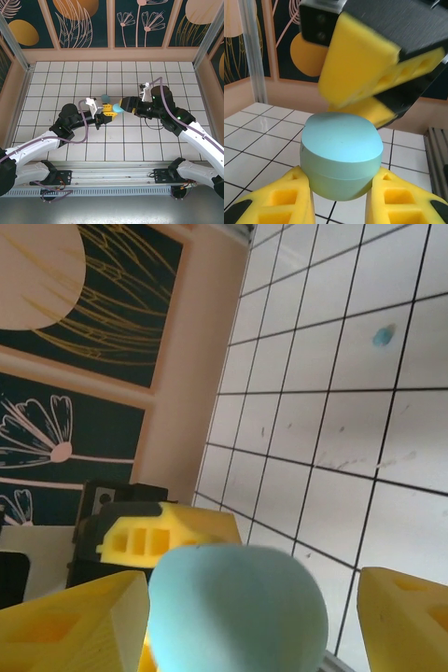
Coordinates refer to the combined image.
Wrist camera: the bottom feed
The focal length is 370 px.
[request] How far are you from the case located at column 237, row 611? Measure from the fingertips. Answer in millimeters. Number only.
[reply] 7
